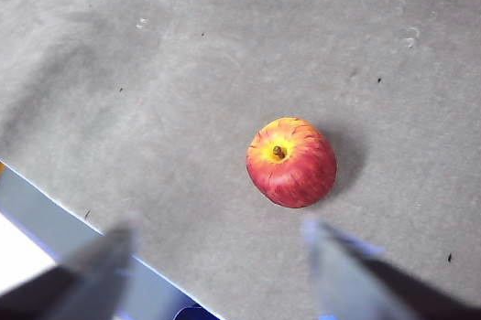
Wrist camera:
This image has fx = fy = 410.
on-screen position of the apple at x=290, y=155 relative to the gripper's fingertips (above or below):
above
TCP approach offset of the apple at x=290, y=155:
18.2 cm
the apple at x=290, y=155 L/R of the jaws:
right
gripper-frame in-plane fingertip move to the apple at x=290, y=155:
5.3 cm to the right / 5.0 cm down
